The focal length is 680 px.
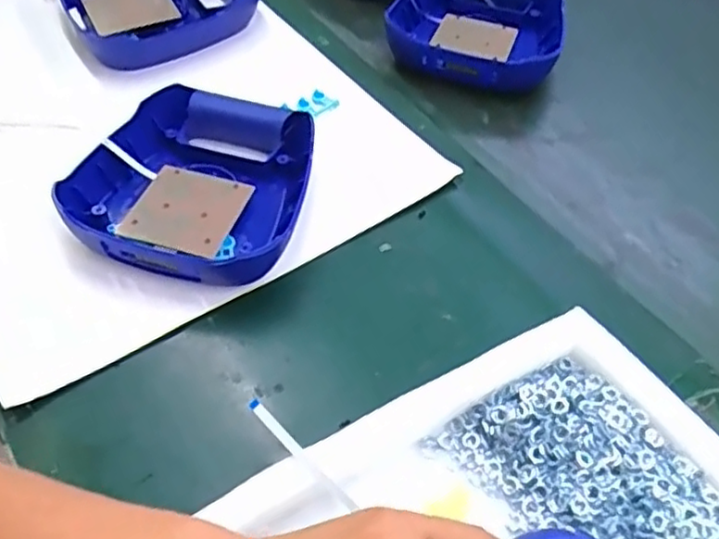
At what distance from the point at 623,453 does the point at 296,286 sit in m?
0.242

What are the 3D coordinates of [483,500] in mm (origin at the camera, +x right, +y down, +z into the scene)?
(69, 129, 377)

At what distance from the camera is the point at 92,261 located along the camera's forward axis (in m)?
0.483

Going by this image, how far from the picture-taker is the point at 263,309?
47.6cm

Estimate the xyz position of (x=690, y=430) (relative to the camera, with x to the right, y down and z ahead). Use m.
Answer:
(0.192, 0.093, 0.391)

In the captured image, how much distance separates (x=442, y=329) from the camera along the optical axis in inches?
18.51

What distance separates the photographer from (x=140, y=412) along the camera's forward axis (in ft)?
1.357

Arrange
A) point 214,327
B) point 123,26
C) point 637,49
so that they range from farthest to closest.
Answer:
point 637,49 → point 123,26 → point 214,327

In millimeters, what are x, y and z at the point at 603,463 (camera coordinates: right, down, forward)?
(136, 108, 376)

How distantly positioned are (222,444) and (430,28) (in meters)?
0.483

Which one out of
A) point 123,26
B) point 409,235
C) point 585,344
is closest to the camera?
point 585,344

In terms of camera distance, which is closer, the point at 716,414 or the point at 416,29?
the point at 716,414

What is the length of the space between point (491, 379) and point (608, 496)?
0.293 feet

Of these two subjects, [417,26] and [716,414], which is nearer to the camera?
[716,414]

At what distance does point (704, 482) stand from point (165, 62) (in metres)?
0.564

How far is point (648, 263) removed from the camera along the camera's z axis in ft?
1.716

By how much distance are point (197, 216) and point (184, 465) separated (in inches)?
7.03

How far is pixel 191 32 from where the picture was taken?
0.652 meters

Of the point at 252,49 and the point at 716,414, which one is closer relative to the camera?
the point at 716,414

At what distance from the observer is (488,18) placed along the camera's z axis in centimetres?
69.8

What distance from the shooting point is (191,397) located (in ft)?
1.387

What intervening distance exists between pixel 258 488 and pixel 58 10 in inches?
23.64

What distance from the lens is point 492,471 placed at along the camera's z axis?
0.387 m
